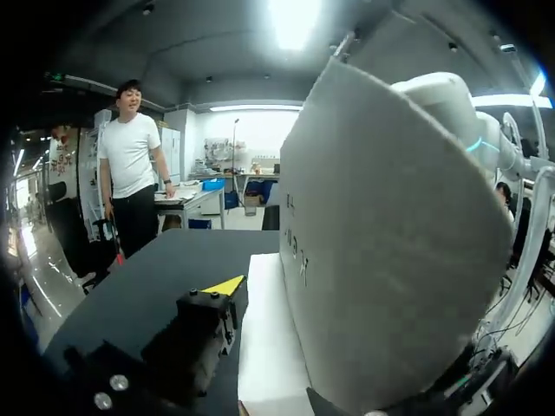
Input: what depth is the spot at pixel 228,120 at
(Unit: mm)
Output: approx. 4189 mm
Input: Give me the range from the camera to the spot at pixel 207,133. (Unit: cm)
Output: approx. 419.2 cm
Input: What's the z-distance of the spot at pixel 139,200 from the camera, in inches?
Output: approx. 37.1 in
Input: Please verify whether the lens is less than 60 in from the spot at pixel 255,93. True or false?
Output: false
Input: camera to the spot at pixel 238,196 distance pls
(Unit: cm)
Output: approx. 417.9 cm
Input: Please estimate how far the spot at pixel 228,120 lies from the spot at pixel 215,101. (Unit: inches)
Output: approx. 26.3 in
